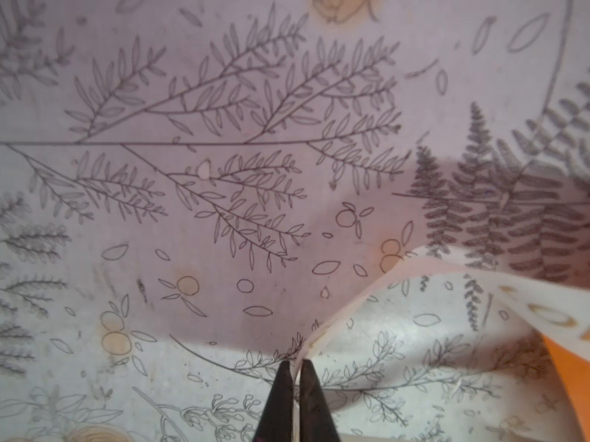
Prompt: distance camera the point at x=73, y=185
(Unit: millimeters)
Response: 89

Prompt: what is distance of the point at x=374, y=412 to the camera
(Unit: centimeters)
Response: 10.7

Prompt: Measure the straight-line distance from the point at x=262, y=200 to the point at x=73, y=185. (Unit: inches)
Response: 2.6

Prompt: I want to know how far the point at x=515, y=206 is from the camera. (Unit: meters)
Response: 0.085

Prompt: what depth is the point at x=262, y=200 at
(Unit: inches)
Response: 3.5

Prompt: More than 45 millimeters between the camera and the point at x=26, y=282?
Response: yes

